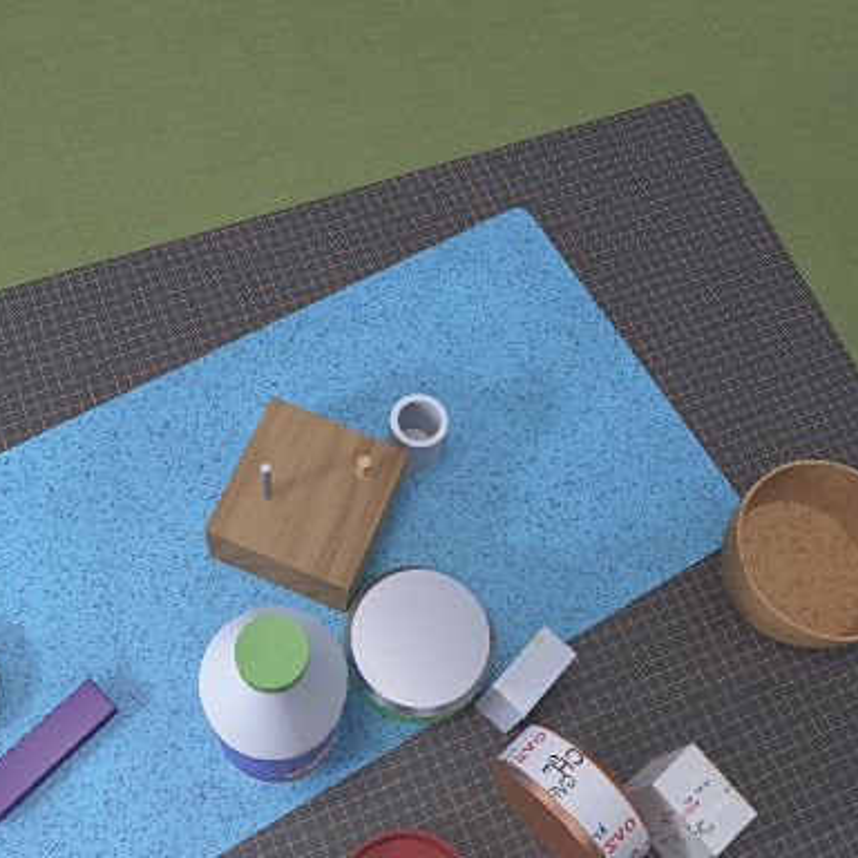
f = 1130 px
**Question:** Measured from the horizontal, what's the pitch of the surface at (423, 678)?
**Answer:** 0°

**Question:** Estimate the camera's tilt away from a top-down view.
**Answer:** 24°

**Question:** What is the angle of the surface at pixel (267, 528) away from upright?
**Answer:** 90°

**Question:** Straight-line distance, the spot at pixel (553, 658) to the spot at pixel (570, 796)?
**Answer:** 74 millimeters

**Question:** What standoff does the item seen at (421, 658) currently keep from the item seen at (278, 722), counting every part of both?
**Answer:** 12 millimeters

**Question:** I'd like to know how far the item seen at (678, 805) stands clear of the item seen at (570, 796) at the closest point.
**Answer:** 11 millimeters

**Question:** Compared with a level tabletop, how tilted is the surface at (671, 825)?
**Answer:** 90°

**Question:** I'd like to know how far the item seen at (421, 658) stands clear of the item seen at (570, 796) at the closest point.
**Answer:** 33 millimeters

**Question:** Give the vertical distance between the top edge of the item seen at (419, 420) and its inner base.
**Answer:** 42 millimeters

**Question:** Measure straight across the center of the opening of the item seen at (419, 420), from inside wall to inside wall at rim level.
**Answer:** 26 millimeters

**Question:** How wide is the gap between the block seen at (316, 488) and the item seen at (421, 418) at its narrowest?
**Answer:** 7 millimeters

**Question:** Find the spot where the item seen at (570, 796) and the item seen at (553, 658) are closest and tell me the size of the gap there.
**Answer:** 6 millimeters

